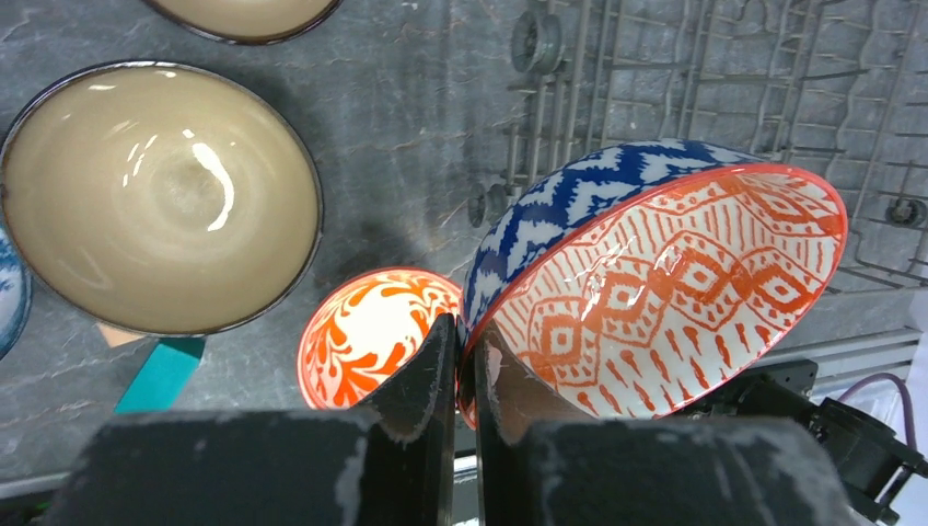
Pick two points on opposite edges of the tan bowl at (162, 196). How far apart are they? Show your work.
Real span ~ 12.5 cm
Edges: (160, 63), (160, 333)
Span in pixels = 333 - 63 = 270 px
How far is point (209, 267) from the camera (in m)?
0.267
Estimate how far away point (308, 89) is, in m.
0.280
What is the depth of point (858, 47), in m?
0.427
